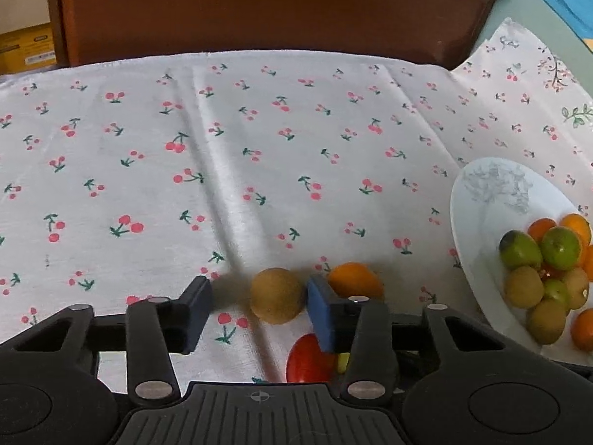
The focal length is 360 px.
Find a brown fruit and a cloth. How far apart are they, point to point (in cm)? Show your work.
Brown fruit: at (275, 289), depth: about 15.5 cm
Cloth: at (102, 186), depth: about 20.0 cm
Gap across the image: about 11.0 cm
Depth gap = 20.0 - 15.5 = 4.5 cm
Total distance = sqrt(gap across the image^2 + depth gap^2) = sqrt(11.0^2 + 4.5^2) = 11.9 cm
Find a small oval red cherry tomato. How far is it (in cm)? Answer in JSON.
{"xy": [310, 364], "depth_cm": 14.3}
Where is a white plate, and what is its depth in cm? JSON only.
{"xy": [497, 195], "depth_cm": 25.2}
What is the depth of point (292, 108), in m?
0.272
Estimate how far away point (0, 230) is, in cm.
16.7
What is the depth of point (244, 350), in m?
0.158
